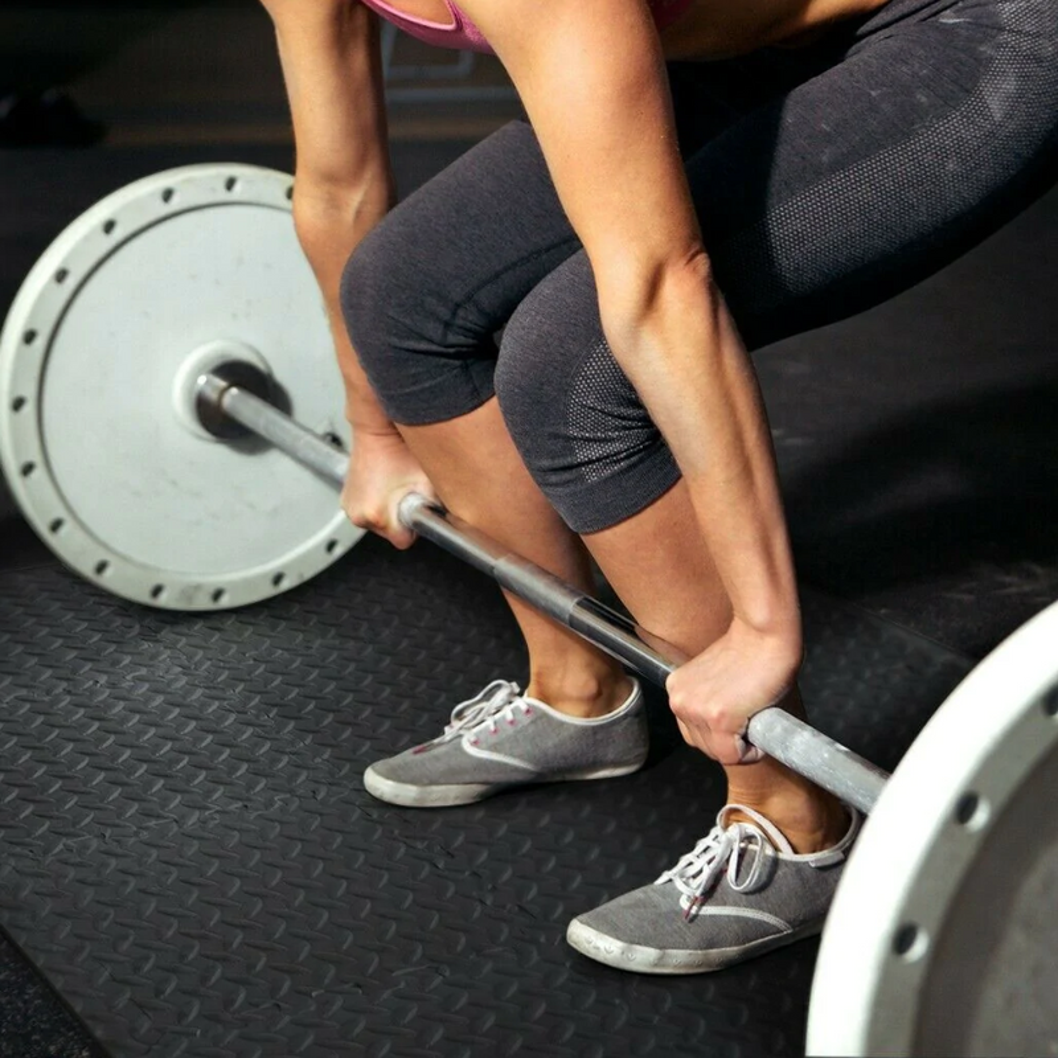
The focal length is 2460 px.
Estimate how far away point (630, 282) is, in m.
1.627
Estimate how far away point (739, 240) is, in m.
1.794
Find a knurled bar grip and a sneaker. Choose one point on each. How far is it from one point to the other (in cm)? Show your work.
Knurled bar grip: at (565, 603), depth ≈ 197.6 cm
Sneaker: at (717, 902), depth ≈ 194.7 cm
Offset across the image ≈ 26.5 cm
Depth offset = 197.6 − 194.7 = 2.9 cm
Straight-line distance = √(offset across the image² + depth offset²) = √(26.5² + 2.9²) = 26.7 cm
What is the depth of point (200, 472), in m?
2.517
